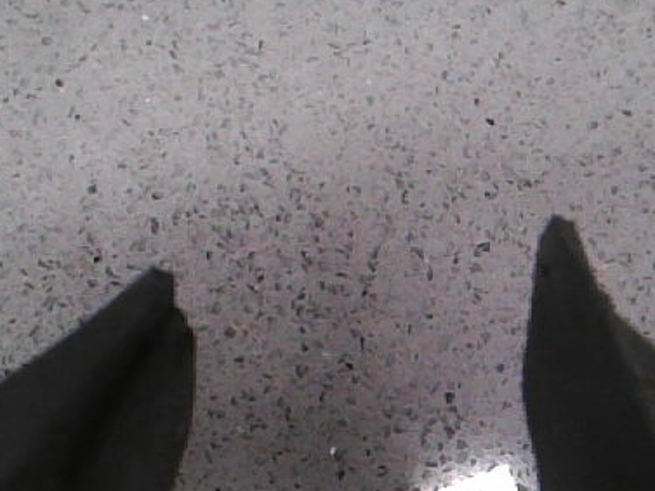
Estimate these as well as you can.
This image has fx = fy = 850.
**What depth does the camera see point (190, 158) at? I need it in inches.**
9.4 inches.

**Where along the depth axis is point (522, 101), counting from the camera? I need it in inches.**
9.6 inches.

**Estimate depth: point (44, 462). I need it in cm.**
7.8 centimetres.

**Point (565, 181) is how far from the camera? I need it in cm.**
24.0 centimetres.

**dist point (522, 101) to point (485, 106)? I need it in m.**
0.011 metres.

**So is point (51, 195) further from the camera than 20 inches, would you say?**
No.

